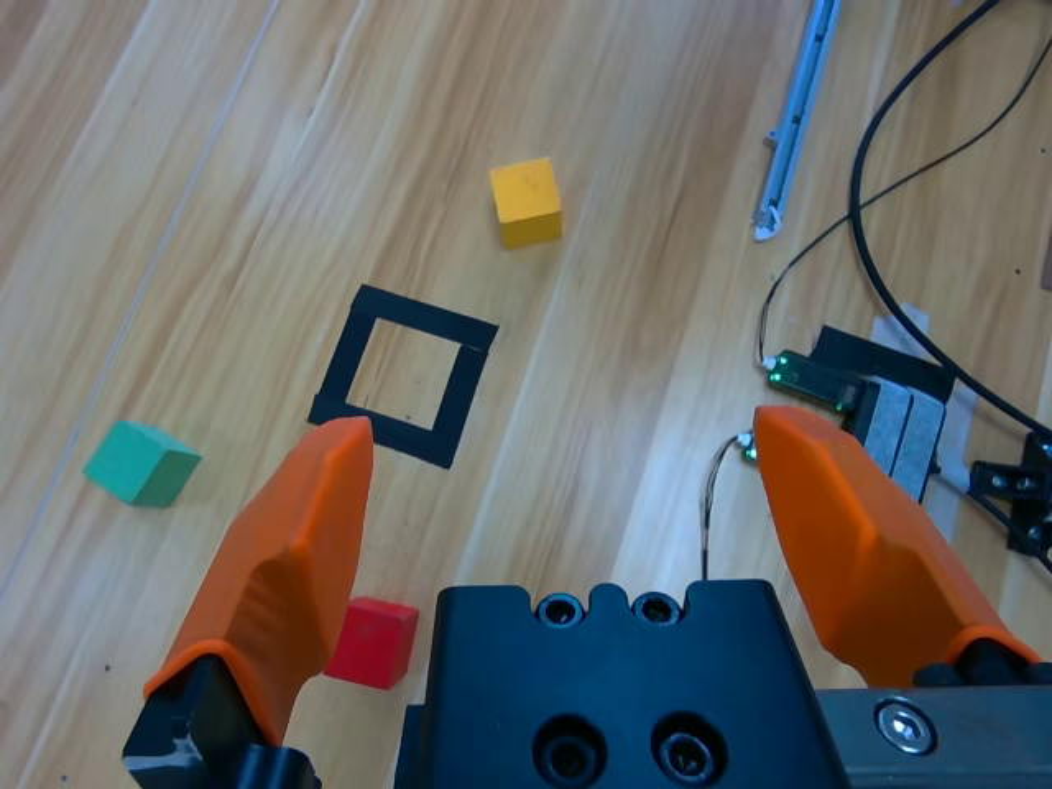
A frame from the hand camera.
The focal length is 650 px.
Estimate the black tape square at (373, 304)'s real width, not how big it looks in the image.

101 millimetres

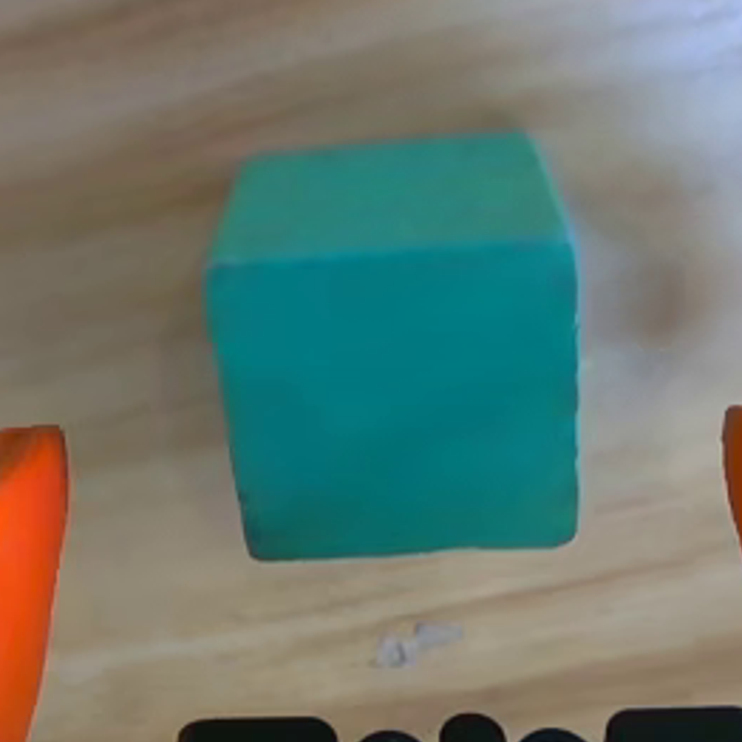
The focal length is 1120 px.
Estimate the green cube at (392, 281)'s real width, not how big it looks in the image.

40 millimetres

